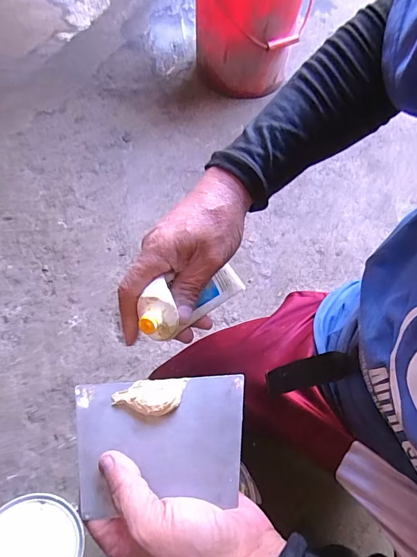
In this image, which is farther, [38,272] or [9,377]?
[38,272]

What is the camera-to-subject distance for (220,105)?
1.181 meters

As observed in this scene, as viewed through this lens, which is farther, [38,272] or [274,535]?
[38,272]

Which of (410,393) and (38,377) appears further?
(38,377)

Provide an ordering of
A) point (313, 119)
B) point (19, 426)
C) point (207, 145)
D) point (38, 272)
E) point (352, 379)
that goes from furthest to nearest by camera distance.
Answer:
point (207, 145)
point (38, 272)
point (19, 426)
point (352, 379)
point (313, 119)

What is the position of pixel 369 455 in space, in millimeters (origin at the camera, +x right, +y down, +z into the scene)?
(158, 174, 346)

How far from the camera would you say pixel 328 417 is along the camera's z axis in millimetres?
390

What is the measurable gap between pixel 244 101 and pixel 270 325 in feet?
2.937

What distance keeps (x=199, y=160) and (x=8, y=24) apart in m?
0.953

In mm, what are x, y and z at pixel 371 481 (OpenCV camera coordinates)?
(157, 195, 336)

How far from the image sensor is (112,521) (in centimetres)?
23.2

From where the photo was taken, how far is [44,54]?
1.466 metres

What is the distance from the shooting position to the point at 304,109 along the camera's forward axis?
1.022 feet

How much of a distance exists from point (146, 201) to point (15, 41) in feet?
3.022

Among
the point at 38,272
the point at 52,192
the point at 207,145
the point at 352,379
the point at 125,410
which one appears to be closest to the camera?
the point at 125,410

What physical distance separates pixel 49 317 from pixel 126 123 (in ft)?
1.985

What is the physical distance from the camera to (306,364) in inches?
15.72

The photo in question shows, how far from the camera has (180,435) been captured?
25.5cm

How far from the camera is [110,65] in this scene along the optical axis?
1.239 meters

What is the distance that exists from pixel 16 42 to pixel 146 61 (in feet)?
1.583

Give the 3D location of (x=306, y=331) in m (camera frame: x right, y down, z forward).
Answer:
(0.129, 0.071, 0.482)

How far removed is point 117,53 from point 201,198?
120.9 cm

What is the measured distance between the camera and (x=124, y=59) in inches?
50.29
